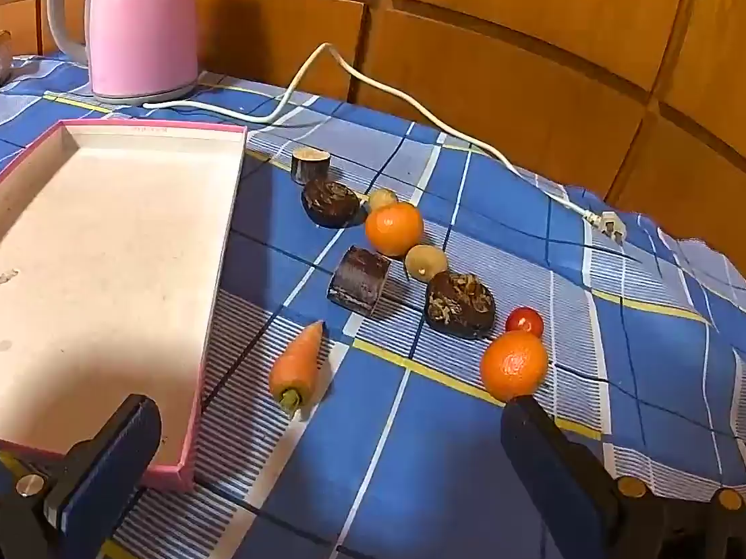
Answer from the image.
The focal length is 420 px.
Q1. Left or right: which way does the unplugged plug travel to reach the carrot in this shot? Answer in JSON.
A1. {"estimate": "left"}

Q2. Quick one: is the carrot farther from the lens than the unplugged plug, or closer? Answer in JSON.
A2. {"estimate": "closer"}

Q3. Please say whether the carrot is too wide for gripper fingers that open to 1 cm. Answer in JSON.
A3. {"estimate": true}

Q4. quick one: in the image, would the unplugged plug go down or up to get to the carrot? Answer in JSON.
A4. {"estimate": "down"}

